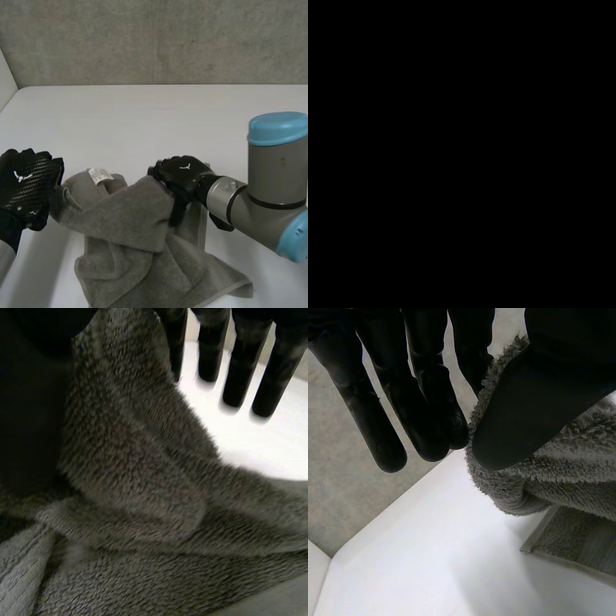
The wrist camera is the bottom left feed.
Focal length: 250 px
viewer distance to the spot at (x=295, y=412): 42cm
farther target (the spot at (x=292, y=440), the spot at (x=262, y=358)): the spot at (x=262, y=358)
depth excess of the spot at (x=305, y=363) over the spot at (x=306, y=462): 29cm
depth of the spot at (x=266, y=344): 68cm
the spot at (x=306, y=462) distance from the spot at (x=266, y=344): 50cm
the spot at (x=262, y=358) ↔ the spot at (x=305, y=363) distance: 13cm
